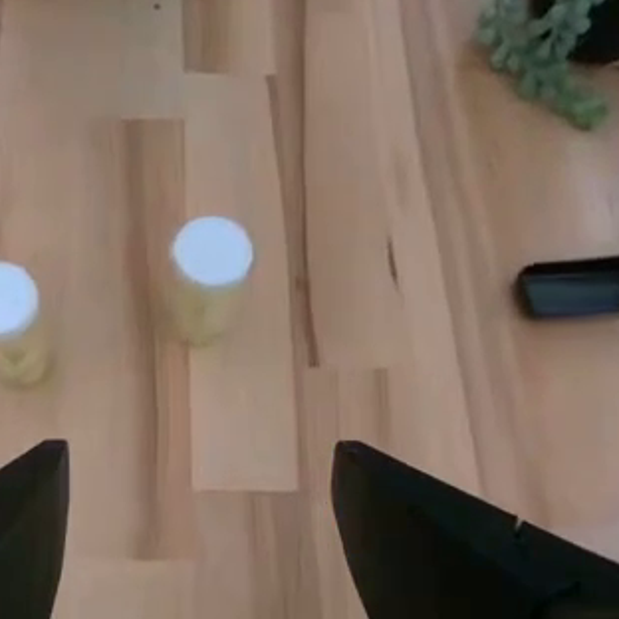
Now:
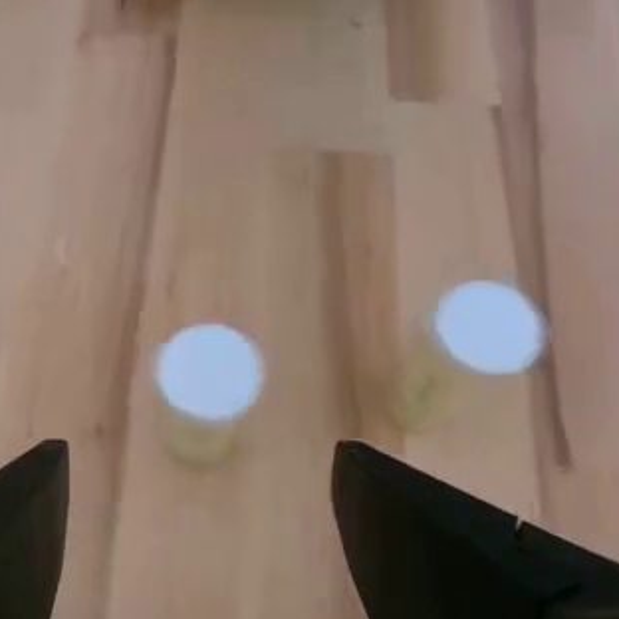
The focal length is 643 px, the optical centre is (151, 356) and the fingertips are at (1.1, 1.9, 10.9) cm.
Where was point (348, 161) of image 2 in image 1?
[146, 127]
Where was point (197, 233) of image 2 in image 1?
[19, 193]
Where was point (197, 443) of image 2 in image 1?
[16, 366]
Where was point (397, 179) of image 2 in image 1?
[187, 139]
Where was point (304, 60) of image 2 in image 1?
[112, 39]
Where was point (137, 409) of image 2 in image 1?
out of view
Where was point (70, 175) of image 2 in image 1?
out of view
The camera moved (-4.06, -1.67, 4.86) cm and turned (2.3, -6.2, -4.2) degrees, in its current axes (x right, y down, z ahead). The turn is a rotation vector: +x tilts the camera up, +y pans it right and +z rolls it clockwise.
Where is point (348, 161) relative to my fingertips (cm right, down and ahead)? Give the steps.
Same point in image 1: (146, 127)
Lens distortion: small
Without the rotation = (146, 127) rotated by (-2.3, 6.2, 4.2) degrees = (231, 157)
Parallax in x = 231 - 348 = -117 px
Pixels from centre = 231 - 151 = 80 px
Depth = (focal length · move right - pixels from centre · move ahead) / parallax = (643 · (-4.06) - 80 · 4.86) / (-117) = (-2610.58 - 388.8) / (-117) = -2999.38 / (-117) = 25.6 cm
Right of the camera = (x - centre x) · depth / focal length = (348 - 151) · 25.6 / 643 = 7.8 cm
Down from the camera = (y - centre y) · depth / focal length = (161 - 356) · 25.6 / 643 = -7.8 cm
Offset = (right, down, depth) - fingertips = (7.8, -7.8, 25.6) - (1.1, 1.9, 10.9) = (6.7, -9.7, 14.7) cm
Is that point where the fingertips would close? no
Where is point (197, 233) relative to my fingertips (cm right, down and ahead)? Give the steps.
Same point in image 1: (19, 193)
Lens distortion: small
Without the rotation = (19, 193) rotated by (-2.3, 6.2, 4.2) degrees = (102, 216)
Parallax in x = 102 - 197 = -95 px
Pixels from centre = 102 - 151 = -49 px
Depth = (focal length · move right - pixels from centre · move ahead) / parallax = (643 · (-4.06) - (-49) · 4.86) / (-95) = (-2610.58 - (-238.14)) / (-95) = -2372.44 / (-95) = 25.0 cm
Right of the camera = (x - centre x) · depth / focal length = (197 - 151) · 25.0 / 643 = 1.8 cm
Down from the camera = (y - centre y) · depth / focal length = (233 - 356) · 25.0 / 643 = -4.8 cm
Offset = (right, down, depth) - fingertips = (1.8, -4.8, 25.0) - (1.1, 1.9, 10.9) = (0.7, -6.7, 14.1) cm
Is that point where the fingertips would close? no
